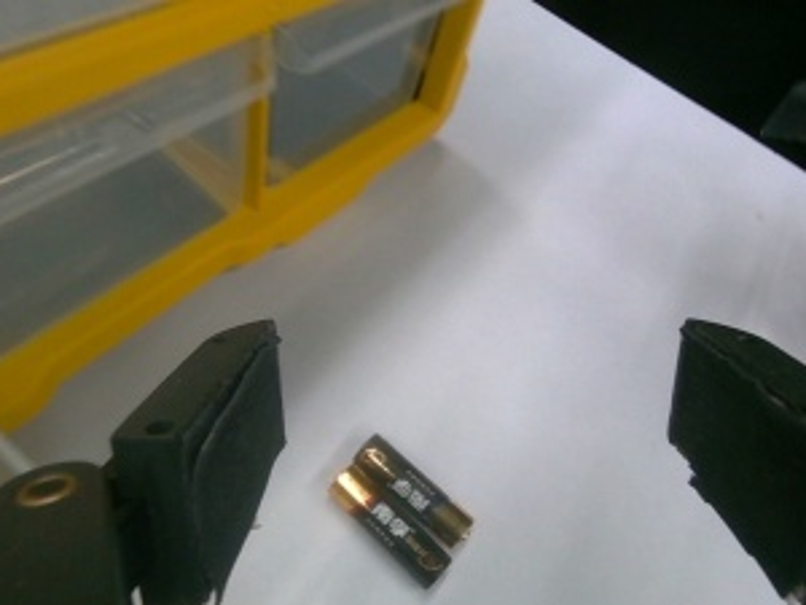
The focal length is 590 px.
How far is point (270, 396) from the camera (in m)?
0.09
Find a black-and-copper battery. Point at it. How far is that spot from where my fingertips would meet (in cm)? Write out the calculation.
Where the fingertips would meet: at (468, 361), depth ≈ 11.4 cm
Black-and-copper battery: at (417, 552), depth ≈ 20.0 cm
Ahead = object depth − fingertip depth = 20.0 − 11.4 = 8.6 cm
Right of the fingertips ≈ -1.0 cm
Down from the fingertips ≈ 7.1 cm
Distance = √(ahead² + right² + down²) = √(8.6² + (-1.0)² + 7.1²) = 11.2 cm
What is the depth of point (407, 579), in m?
0.20
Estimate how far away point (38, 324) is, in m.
0.19
